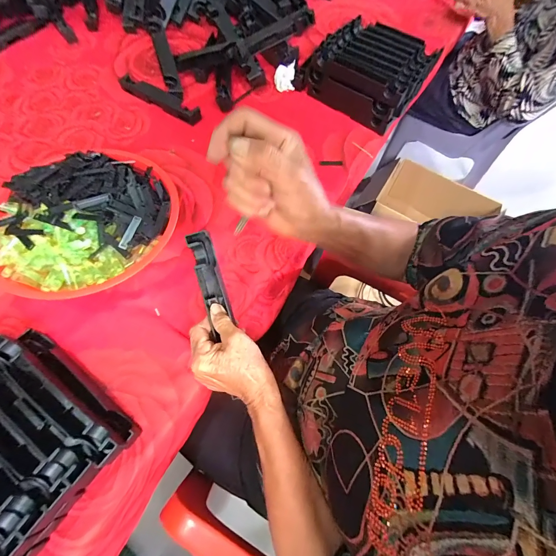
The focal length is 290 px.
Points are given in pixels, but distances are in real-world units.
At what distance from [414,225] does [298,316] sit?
226 mm

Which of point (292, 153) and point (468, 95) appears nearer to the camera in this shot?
point (292, 153)

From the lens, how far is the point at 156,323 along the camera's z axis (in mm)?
404

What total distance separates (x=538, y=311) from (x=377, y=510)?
0.556ft

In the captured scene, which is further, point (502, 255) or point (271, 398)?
point (271, 398)

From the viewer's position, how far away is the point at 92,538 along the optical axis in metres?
0.31

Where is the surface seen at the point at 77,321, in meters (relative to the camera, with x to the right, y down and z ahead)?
(-0.277, 0.060, 0.402)

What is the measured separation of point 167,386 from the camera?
14.57 inches

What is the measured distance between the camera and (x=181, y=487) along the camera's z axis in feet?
1.27

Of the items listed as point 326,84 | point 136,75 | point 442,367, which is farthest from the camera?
point 136,75

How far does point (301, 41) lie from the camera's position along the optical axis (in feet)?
2.42

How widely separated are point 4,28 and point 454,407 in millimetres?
1161

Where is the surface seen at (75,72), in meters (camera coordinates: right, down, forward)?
(-0.454, -0.462, 0.651)

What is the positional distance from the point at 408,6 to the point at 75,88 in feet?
3.06

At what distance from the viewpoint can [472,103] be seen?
0.79m

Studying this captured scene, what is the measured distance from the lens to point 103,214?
378mm

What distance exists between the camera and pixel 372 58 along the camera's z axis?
0.57m

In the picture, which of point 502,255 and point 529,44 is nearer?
point 502,255

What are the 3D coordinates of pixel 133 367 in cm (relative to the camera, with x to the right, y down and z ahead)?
(-18.9, 11.8, 38.0)

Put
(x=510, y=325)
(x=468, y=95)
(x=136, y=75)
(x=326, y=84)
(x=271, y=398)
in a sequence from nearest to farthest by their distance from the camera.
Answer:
1. (x=510, y=325)
2. (x=271, y=398)
3. (x=326, y=84)
4. (x=136, y=75)
5. (x=468, y=95)

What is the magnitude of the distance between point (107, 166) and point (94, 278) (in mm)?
157

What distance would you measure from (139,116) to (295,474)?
68.2cm

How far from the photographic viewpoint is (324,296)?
1.768ft
